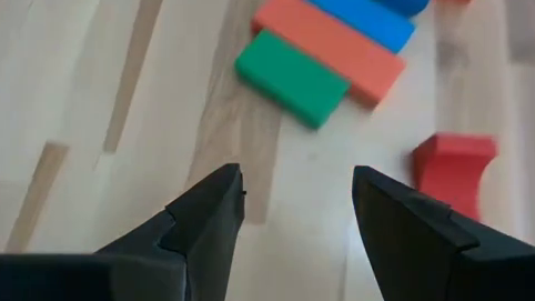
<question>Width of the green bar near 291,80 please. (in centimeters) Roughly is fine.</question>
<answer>3 cm</answer>
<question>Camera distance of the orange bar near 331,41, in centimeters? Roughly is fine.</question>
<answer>21 cm</answer>
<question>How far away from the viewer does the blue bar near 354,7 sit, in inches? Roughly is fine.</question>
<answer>8 in</answer>
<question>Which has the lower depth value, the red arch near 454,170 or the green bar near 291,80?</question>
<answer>the red arch</answer>
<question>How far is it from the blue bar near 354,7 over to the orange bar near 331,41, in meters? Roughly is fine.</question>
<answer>0.03 m</answer>
